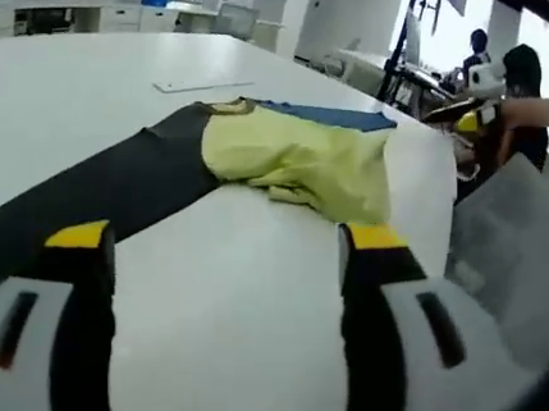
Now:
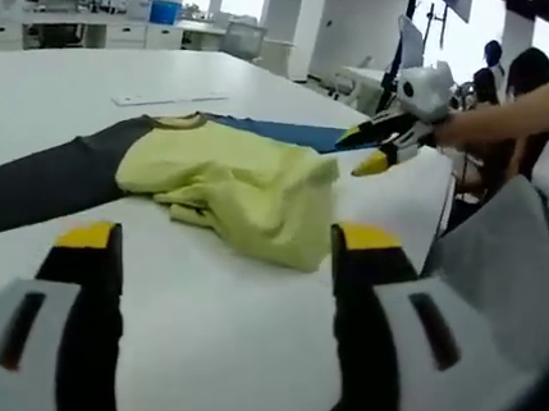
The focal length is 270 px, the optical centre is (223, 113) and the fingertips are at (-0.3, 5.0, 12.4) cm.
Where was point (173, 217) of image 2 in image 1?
[273, 198]
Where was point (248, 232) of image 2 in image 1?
[348, 203]
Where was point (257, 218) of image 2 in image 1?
[350, 190]
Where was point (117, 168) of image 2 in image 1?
[201, 157]
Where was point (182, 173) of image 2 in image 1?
[273, 157]
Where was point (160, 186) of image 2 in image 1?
[255, 171]
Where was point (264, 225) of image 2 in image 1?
[355, 196]
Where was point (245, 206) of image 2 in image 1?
[339, 181]
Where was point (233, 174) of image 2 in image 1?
[315, 155]
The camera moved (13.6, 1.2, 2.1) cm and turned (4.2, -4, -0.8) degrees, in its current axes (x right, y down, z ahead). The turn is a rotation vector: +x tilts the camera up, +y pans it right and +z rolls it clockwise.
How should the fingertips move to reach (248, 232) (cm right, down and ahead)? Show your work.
Same point in image 1: (348, 203)
Lens distortion: too large to triangulate
Depth ≈ 24.6 cm
Right of the camera ≈ 2.5 cm
Down from the camera ≈ 11.6 cm
From the fingertips = (right, down, depth) − fingertips = (2.5, 11.6, 24.6) − (-0.3, 5.0, 12.4) = (2.8, 6.6, 12.2) cm
Would the fingertips close on that exact spot? no
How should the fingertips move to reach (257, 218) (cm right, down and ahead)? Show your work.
Same point in image 1: (350, 190)
Lens distortion: too large to triangulate
Depth ≈ 25.0 cm
Right of the camera ≈ 3.4 cm
Down from the camera ≈ 10.3 cm
From the fingertips = (right, down, depth) − fingertips = (3.4, 10.3, 25.0) − (-0.3, 5.0, 12.4) = (3.7, 5.3, 12.6) cm
Would the fingertips close on that exact spot? no
